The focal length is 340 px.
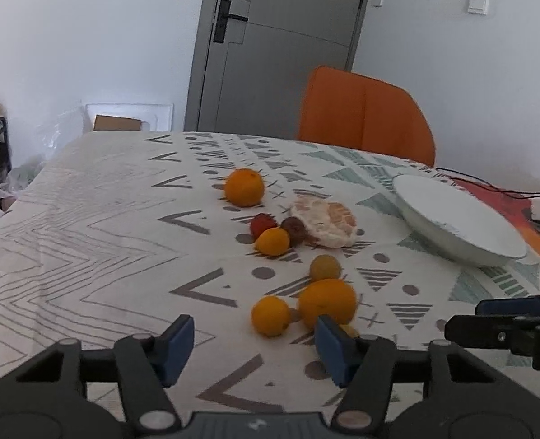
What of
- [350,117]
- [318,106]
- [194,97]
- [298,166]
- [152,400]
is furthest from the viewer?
[194,97]

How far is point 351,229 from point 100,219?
0.233 m

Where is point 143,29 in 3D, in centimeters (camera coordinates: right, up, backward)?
(-60.3, 93.9, -137.1)

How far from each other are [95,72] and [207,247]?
1580 mm

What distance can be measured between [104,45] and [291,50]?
3.170 feet

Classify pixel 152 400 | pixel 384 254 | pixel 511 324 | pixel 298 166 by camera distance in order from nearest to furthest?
1. pixel 152 400
2. pixel 511 324
3. pixel 384 254
4. pixel 298 166

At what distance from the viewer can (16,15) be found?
1069 mm

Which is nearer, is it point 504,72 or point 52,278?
point 52,278

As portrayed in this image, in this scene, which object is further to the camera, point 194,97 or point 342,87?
point 194,97

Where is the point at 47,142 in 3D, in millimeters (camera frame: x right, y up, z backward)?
(-1051, 384, -1317)

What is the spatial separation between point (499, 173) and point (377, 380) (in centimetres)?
116.3

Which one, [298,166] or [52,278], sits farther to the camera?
[298,166]

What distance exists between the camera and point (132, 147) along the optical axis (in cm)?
44.3

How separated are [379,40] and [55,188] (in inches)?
67.68

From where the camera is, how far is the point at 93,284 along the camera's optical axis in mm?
204

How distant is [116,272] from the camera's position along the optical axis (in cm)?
22.1

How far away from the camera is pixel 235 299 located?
227mm

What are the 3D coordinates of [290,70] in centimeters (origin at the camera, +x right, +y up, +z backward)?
(11.3, 81.0, -169.8)

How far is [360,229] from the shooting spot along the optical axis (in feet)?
1.164

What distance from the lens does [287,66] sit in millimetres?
1681

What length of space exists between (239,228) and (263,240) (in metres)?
0.039

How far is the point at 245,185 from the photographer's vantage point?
332mm

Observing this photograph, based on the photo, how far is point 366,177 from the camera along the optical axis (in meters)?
0.506
